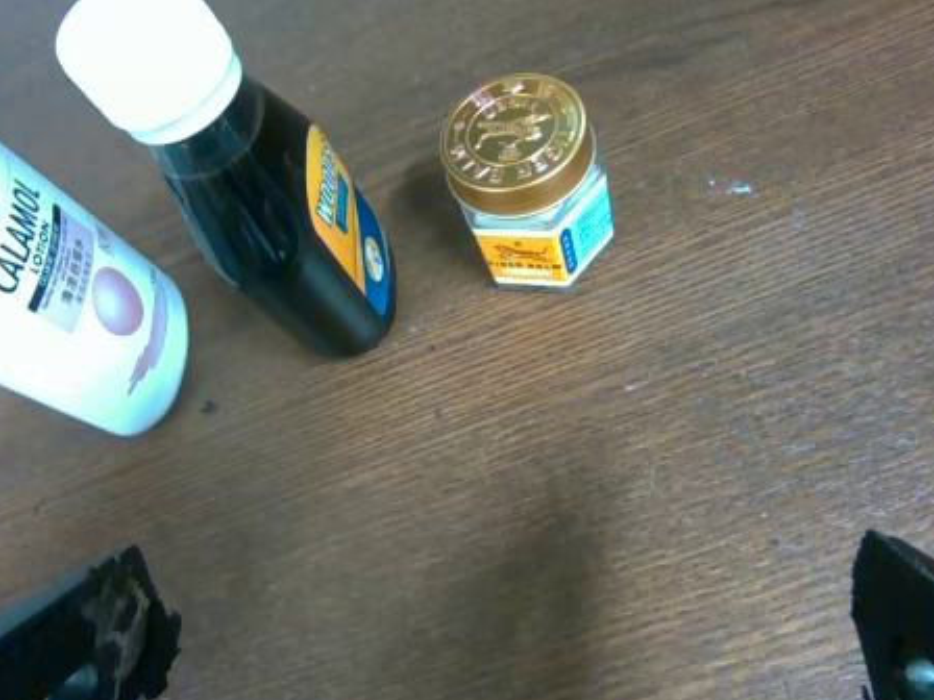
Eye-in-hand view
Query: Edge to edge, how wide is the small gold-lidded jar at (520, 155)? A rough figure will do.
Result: 4cm
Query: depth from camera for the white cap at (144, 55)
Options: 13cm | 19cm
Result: 13cm
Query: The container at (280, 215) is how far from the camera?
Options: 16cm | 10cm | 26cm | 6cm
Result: 16cm
